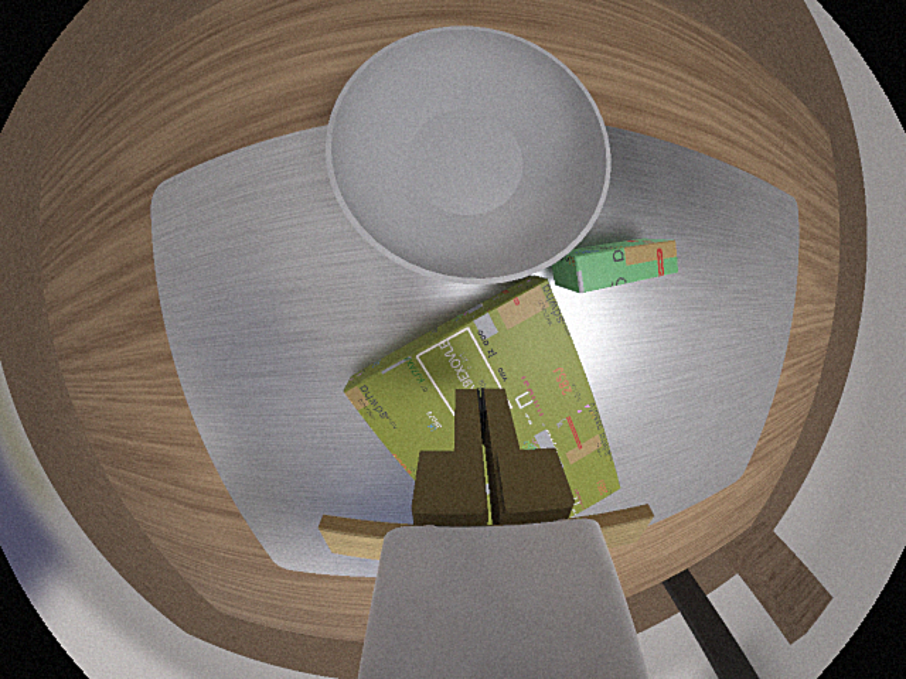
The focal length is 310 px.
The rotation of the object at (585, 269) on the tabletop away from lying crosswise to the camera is 13 deg.
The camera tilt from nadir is 18 deg.
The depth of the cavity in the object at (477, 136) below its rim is 3.9 cm.
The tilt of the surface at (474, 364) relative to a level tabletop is 0 deg.
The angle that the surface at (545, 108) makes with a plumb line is 46 deg.
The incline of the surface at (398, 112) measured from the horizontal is 36 deg.
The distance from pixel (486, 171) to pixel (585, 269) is 7.7 cm.
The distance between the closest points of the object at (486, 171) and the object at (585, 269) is 0.8 cm.
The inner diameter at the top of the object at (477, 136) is 13.0 cm.
